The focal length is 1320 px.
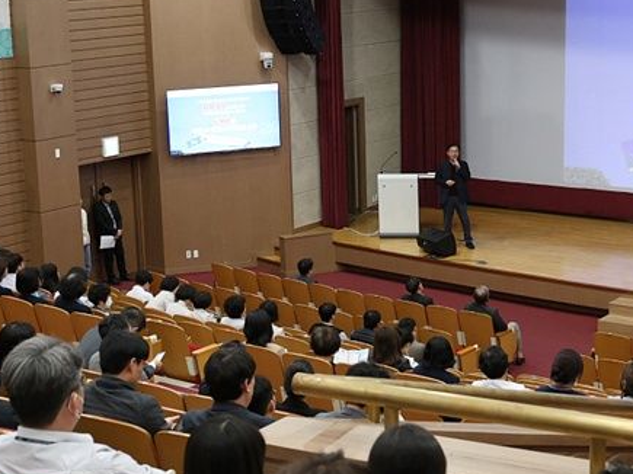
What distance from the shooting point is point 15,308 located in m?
8.02

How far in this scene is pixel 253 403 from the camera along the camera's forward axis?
4.84 meters

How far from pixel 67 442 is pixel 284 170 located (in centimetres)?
1158

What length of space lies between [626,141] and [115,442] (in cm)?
1128

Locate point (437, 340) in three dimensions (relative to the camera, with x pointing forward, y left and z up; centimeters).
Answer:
(735, -68, -58)

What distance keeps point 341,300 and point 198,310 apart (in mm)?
2033

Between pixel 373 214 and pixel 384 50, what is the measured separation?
6.68ft

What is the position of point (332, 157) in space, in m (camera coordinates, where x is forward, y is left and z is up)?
(15.29, -0.19, 0.92)

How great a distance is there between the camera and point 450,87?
16.1m

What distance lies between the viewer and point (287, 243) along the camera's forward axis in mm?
14630

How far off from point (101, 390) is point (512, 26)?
38.2 feet

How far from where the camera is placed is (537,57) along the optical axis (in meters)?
15.2

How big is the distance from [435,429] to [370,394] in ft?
1.63

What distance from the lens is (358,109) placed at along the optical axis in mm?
16023

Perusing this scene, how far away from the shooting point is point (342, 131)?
1545 cm

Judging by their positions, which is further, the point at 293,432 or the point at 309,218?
the point at 309,218

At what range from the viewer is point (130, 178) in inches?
560

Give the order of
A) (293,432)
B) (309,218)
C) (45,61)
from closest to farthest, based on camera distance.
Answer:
(293,432), (45,61), (309,218)

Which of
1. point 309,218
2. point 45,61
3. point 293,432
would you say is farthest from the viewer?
point 309,218

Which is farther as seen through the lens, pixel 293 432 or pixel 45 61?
pixel 45 61

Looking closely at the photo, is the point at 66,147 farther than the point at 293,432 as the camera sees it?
Yes

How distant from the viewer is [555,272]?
12.9 metres

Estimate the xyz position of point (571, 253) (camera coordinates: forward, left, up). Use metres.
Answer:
(13.63, -2.66, -0.17)
